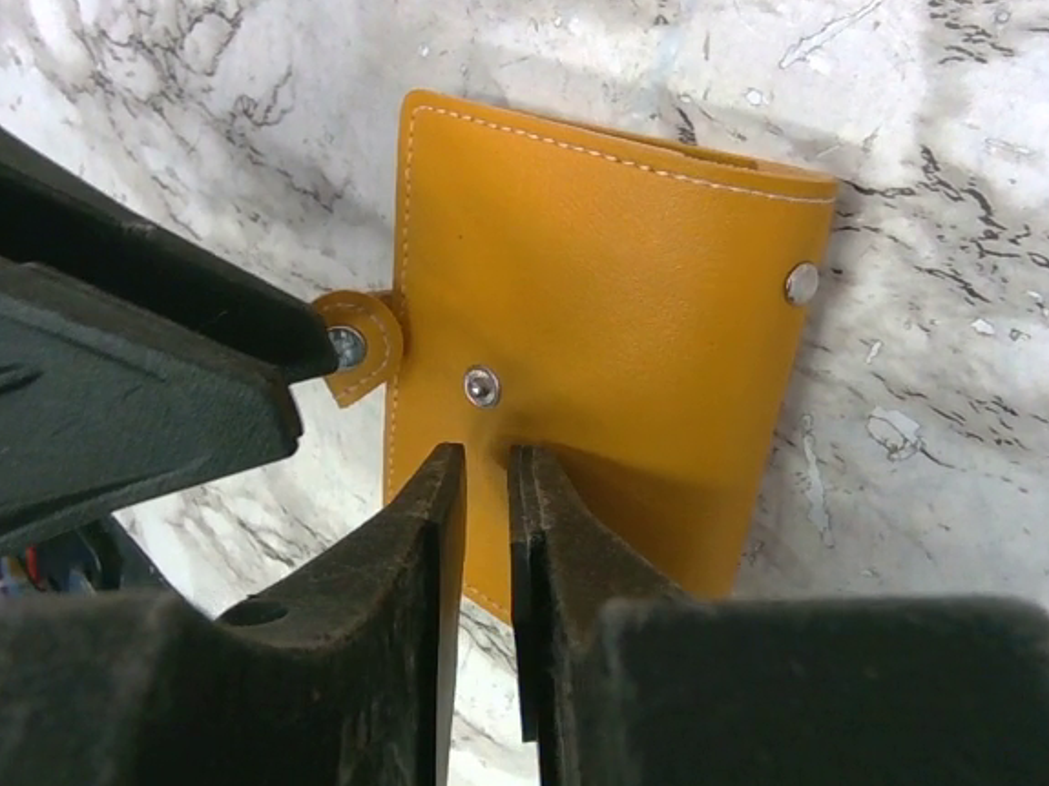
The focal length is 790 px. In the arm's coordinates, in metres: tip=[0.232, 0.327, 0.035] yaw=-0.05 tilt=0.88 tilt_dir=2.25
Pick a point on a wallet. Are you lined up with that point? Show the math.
Wallet: pixel (582, 325)
Where the gripper would land if lowered vertically: (511, 451)
Offset right in the image ≈ 0.017 m
Offset up in the image ≈ 0.028 m
Image right, in the arm's axes = (cos(yaw), sin(yaw)) = (cos(-0.05), sin(-0.05)) = (0.999, -0.050)
Image up, in the arm's axes = (-sin(yaw), cos(yaw)) = (0.050, 0.999)
Move = offset right × image right + offset up × image up = 0.017 × (0.999, -0.050) + 0.028 × (0.050, 0.999) = (0.018, 0.027) m
Goal = tip + move = (0.232, 0.327) + (0.018, 0.027) = (0.250, 0.354) m
Distance to move = √(0.018² + 0.027²) = 0.032 m
Lined up (within 0.02 m)? 0.032 ≥ 0.02, so no
